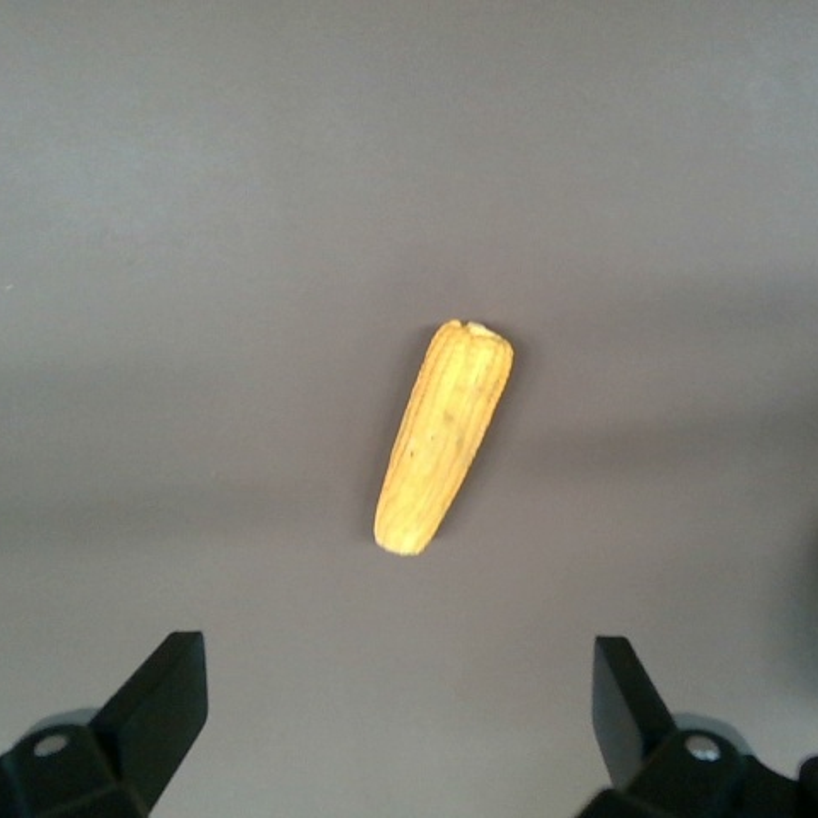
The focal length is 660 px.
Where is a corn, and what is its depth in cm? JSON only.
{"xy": [469, 358], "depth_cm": 38.3}
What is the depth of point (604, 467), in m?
0.45
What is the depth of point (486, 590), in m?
0.48
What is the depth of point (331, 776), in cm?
52.8
